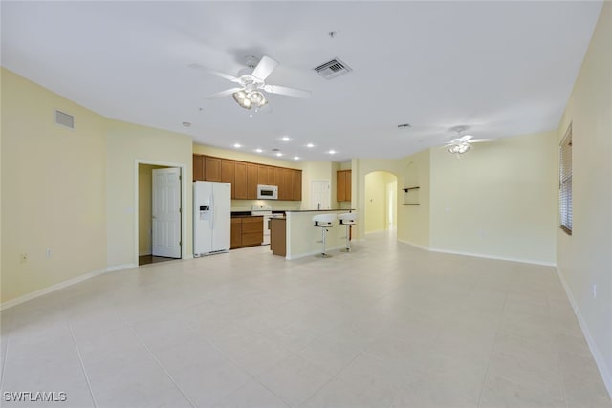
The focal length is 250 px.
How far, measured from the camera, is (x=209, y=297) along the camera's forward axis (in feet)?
10.9

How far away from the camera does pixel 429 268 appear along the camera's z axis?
4.79 meters

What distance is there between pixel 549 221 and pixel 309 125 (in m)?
5.20

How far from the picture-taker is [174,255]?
224 inches

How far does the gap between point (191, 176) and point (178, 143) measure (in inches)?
29.4

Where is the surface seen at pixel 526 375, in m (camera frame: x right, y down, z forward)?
(1.59, 1.24, 1.82)

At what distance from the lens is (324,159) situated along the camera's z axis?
8617 mm

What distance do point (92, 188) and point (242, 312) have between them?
3505 millimetres

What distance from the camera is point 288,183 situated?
8.69m

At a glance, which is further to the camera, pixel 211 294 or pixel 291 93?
pixel 211 294

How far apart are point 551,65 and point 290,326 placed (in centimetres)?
386

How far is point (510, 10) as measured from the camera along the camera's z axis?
6.33 feet

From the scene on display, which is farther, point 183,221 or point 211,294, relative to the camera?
point 183,221

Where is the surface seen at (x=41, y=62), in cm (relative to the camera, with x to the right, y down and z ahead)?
(-289, -155, 276)

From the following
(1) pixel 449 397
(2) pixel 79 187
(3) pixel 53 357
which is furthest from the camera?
(2) pixel 79 187

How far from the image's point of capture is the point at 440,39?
2.27 meters

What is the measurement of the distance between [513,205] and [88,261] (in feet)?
27.0

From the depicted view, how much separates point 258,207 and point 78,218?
4.53 meters

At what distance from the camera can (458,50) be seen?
7.97 feet

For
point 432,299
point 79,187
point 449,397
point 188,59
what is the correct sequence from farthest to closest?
point 79,187 → point 432,299 → point 188,59 → point 449,397

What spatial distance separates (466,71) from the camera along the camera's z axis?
2809mm

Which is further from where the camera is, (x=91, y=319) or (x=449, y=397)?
(x=91, y=319)

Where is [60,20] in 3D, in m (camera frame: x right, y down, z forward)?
(-2.04, -1.53, 2.10)
